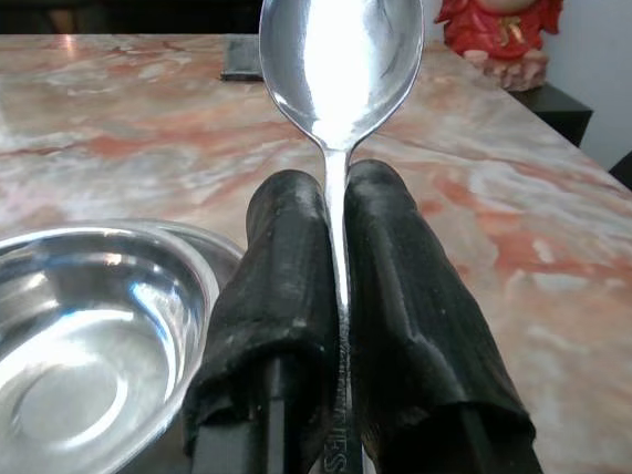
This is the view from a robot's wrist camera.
How far off is the surface at (35, 402) from whoever took this picture? Use millimetres. A rough figure will do. Use a full sentence.
In this image, the depth of the surface at (35, 402) is roughly 201 mm.

Compute the depth of the spoon at (340, 47) in camera coordinates. Use millimetres. A rough figure will do. Use a full sentence.
From the lens, the spoon at (340, 47) is about 113 mm away.

I need the actual distance from the surface at (511, 404) to the surface at (134, 201), not the on-screen one. Use millimetres. A rough figure will do. Use a full sentence.
distance from the surface at (511, 404) to the surface at (134, 201) is roughly 336 mm

Please compute the straight-line distance between the surface at (597, 444) and the spoon at (340, 47). Use millimetres. A rough figure will do. Use a full sentence.
Measured point to point, the surface at (597, 444) and the spoon at (340, 47) are 196 mm apart.

Estimate the camera's range to the surface at (80, 328). Use millimetres. A rough figure will do. Use a full sentence.
From the lens, the surface at (80, 328) is about 224 mm away.

Does the surface at (524, 45) fall at a range of less than 860 mm from the camera? True or false?
false

